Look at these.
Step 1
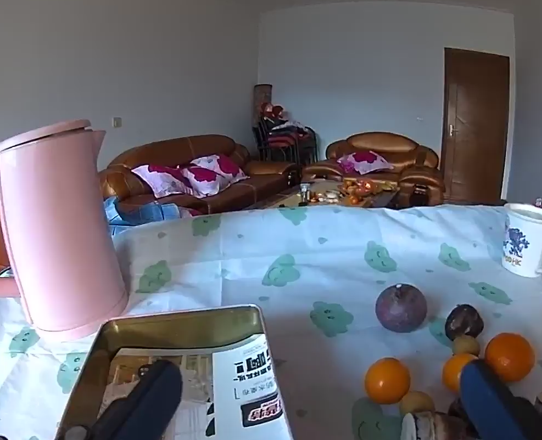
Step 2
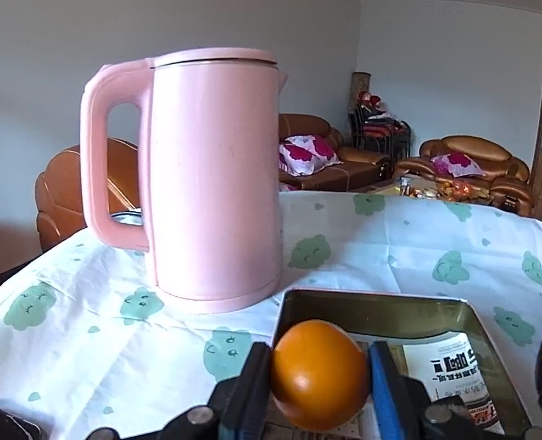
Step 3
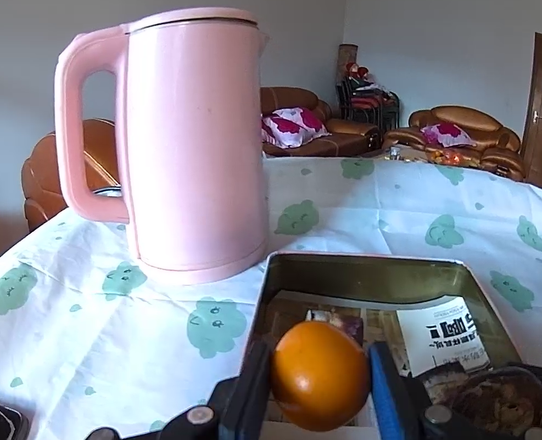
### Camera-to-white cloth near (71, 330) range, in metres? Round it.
0.2

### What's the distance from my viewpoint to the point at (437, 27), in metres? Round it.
3.4

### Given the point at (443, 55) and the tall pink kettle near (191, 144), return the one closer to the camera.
tall pink kettle near (191, 144)

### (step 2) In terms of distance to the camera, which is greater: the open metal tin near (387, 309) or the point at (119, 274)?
point at (119, 274)

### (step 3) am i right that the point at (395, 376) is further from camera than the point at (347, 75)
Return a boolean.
False

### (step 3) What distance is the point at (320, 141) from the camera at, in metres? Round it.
2.9

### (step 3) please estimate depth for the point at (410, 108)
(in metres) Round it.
4.0

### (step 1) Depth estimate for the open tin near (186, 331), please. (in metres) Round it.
0.3

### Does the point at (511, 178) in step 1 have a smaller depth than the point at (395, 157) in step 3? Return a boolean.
False

